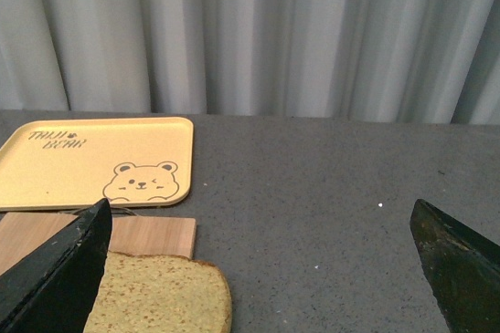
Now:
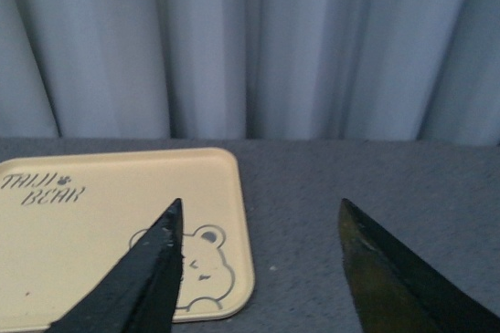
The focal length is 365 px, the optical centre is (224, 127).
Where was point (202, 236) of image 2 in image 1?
[162, 167]
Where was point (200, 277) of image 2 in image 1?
[157, 187]
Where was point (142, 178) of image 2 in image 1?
[126, 135]
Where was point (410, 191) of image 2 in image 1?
[312, 146]
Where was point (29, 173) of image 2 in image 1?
[48, 131]
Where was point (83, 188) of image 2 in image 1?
[85, 140]
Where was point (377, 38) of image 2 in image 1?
[296, 41]
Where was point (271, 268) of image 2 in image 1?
[204, 184]
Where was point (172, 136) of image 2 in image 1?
[152, 111]
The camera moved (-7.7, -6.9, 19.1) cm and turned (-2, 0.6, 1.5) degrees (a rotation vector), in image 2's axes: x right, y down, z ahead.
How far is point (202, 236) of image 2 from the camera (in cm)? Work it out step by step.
Match in image 1: (162, 167)
Lens distortion: small
Corrected for the turn = (162, 167) rotated by (2, -0.6, -1.5) degrees = (159, 156)
Shift in y = 156 - 236 = -80 px
Pixels from centre = 156 - 127 = 29 px
Depth = (focal length * move down - pixels from centre * move ahead) / shift = (365 * (-6.9) - 29 * 19.1) / (-80) = (-2518.5 - 553.9) / (-80) = -3072.4 / (-80) = 38.4 cm
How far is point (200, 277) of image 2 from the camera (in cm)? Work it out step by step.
Match in image 1: (157, 187)
Lens distortion: small
Corrected for the turn = (157, 187) rotated by (2, -0.6, -1.5) degrees = (155, 176)
Shift in y = 176 - 277 = -101 px
Pixels from centre = 176 - 127 = 49 px
Depth = (focal length * move down - pixels from centre * move ahead) / shift = (365 * (-6.9) - 49 * 19.1) / (-101) = (-2518.5 - 935.9) / (-101) = -3454.4 / (-101) = 34.2 cm
